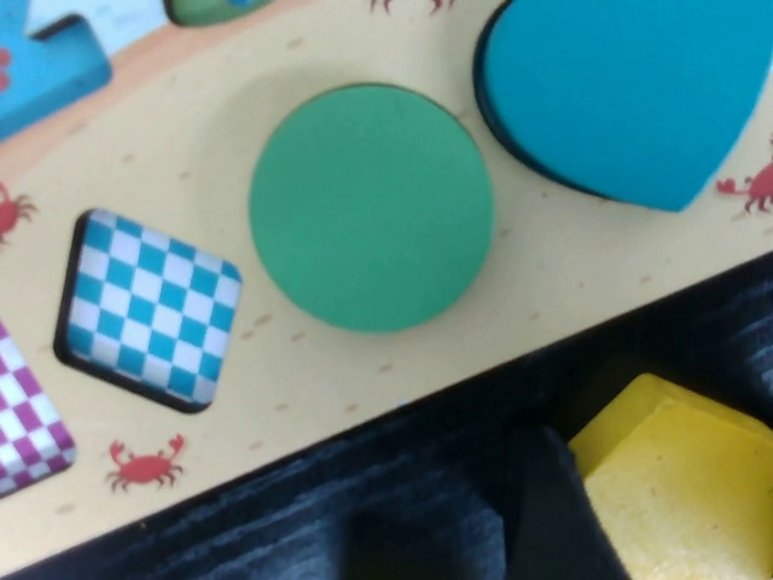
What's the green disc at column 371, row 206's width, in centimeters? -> About 3.3 cm.
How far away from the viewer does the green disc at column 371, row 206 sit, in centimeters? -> About 9.8 cm.
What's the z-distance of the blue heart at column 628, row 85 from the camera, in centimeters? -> Somewhere near 9.5 cm.
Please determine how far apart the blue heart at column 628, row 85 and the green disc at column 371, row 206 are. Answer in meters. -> Estimated: 0.037 m.
